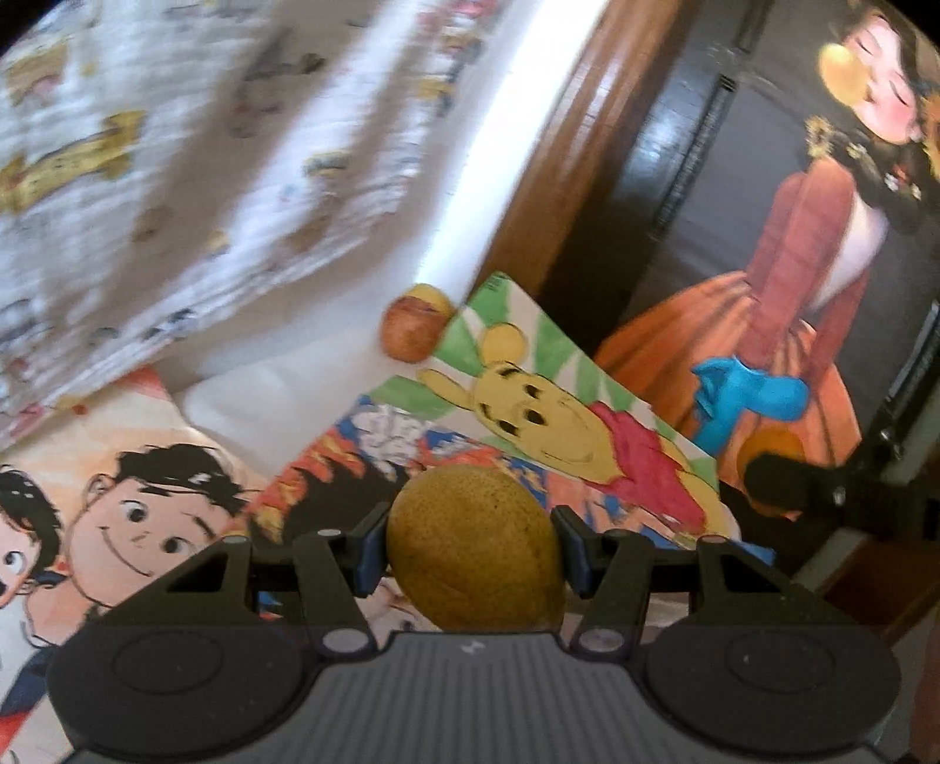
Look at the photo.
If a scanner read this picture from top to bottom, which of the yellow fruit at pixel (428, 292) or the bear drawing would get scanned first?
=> the yellow fruit
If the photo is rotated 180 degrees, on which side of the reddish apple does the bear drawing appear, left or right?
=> left
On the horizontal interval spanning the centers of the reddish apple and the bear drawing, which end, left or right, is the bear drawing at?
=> right
